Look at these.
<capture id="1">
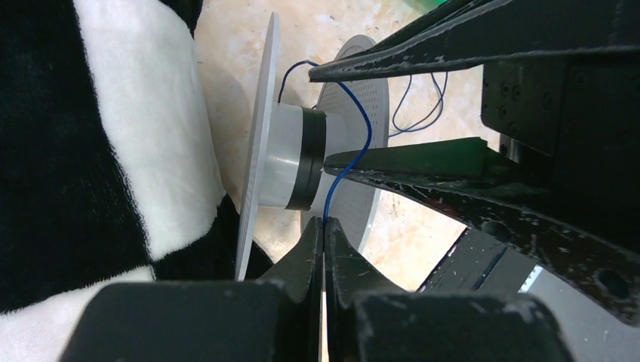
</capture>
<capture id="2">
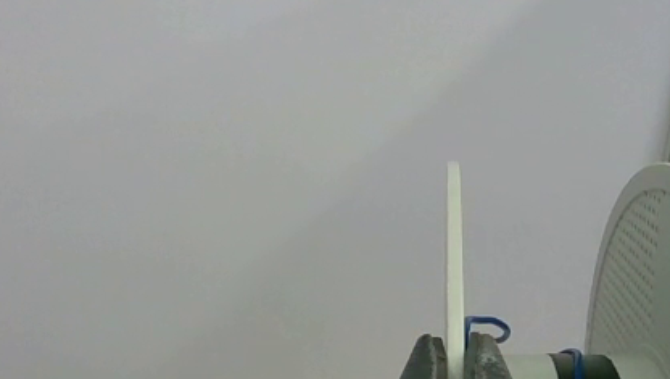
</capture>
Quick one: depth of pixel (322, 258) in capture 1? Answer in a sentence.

Pixel (322, 258) in capture 1 sits about 10.1 cm away.

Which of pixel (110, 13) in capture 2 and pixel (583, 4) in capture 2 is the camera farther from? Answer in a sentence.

Pixel (583, 4) in capture 2 is the farther one.

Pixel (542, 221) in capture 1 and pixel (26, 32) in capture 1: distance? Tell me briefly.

roughly 22.4 cm

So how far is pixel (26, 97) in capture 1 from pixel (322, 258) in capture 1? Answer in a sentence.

The distance is about 15.8 cm.

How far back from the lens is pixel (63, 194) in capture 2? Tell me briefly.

About 64.0 cm.

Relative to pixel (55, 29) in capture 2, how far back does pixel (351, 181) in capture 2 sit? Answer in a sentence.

Pixel (351, 181) in capture 2 sits 13.1 cm further back.

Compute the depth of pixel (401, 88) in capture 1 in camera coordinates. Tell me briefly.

39.8 cm or so.

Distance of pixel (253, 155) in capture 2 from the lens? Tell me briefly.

69.4 cm from the camera.

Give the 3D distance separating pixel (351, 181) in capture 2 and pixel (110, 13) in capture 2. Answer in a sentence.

I'd say 26.6 cm.

